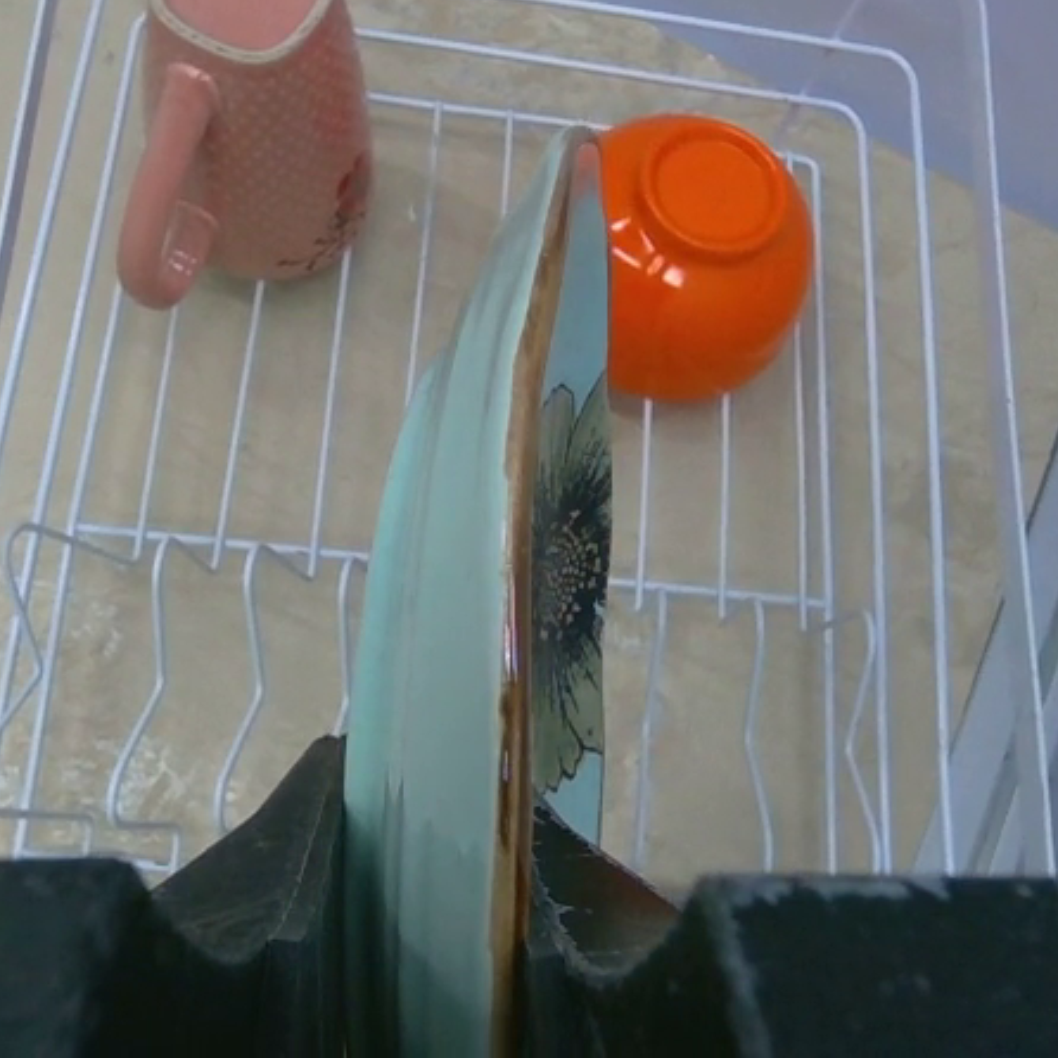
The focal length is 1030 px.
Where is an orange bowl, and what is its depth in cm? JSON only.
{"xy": [708, 209], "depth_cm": 34.8}
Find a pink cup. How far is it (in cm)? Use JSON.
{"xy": [245, 202], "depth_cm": 33.6}
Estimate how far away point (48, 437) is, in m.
0.39
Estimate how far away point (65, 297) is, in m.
0.41
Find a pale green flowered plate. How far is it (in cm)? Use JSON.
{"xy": [477, 712], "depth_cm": 9.2}
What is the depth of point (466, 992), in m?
0.09
